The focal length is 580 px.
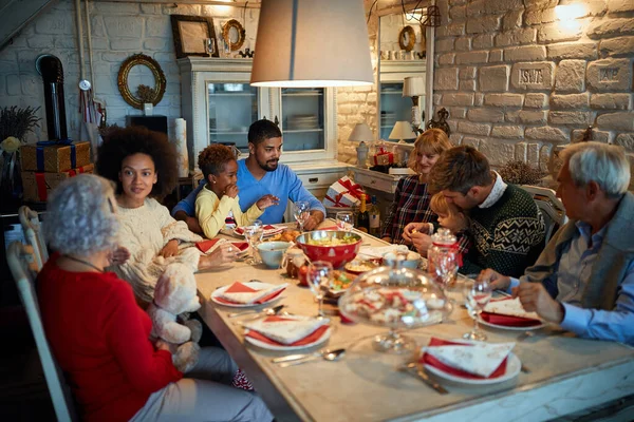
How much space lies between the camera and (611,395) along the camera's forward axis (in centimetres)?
148

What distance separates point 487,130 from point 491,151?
5.7 inches

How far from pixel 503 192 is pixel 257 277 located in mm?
1049

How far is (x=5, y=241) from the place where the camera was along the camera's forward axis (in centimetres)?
372

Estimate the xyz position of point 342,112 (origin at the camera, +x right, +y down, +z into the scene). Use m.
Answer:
(0.26, -0.98, 5.76)

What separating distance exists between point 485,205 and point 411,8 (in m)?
2.66

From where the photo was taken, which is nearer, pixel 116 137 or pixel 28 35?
pixel 116 137

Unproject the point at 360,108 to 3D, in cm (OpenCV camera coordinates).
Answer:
(41, -97, 550)

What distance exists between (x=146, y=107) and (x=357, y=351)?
4.13 meters

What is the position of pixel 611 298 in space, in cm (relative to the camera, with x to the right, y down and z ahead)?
(86, 25, 170)

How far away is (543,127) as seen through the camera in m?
3.46

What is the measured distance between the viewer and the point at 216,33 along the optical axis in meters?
5.28

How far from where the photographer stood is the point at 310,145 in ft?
18.6

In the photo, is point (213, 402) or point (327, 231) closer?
point (213, 402)

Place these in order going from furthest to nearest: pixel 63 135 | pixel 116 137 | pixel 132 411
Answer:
pixel 63 135
pixel 116 137
pixel 132 411

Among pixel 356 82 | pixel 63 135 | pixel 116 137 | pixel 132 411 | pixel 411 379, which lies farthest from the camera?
pixel 63 135

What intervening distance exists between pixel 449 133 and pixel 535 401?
3.08 metres

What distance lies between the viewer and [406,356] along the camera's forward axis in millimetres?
1511

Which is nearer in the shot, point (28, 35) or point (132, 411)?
point (132, 411)

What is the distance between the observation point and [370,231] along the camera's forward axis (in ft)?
14.8

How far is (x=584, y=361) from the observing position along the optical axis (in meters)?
1.48

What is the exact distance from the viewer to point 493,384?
134 centimetres

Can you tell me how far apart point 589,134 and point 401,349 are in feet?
7.13
